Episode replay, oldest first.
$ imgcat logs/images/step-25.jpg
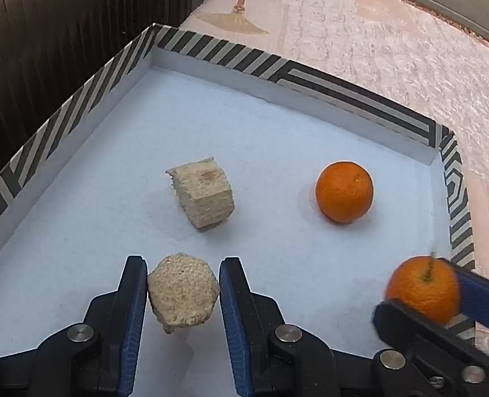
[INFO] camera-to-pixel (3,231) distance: 14 centimeters
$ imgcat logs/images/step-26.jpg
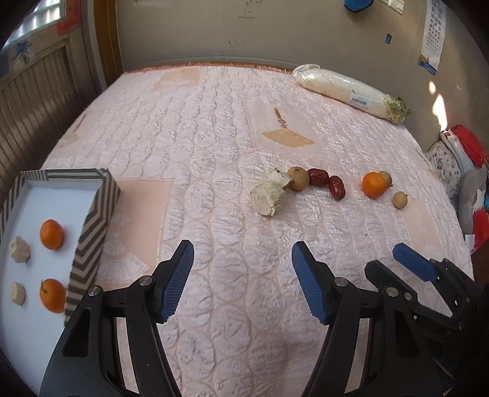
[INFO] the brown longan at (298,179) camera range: 18 centimeters
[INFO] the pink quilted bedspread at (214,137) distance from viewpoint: 23 centimeters
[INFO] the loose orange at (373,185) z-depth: 19 centimeters
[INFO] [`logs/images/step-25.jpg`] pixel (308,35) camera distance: 32 centimeters
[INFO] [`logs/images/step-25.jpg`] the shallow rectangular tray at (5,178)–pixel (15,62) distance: 21 centimeters
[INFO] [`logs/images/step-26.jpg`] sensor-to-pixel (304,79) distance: 34 centimeters
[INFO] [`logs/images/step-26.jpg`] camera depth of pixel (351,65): 51 centimeters
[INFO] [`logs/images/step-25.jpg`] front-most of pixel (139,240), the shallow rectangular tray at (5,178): The shallow rectangular tray at (5,178)
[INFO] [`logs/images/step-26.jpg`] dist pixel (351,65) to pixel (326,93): 41 centimeters
